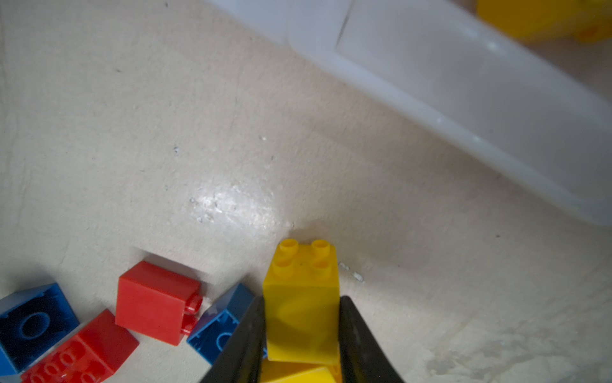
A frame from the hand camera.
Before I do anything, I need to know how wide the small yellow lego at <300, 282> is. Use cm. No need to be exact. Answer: About 3 cm
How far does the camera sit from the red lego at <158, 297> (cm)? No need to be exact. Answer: About 12 cm
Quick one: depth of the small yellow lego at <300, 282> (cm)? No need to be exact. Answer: About 9 cm
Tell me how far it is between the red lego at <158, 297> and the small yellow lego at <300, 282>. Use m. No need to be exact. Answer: About 0.08 m
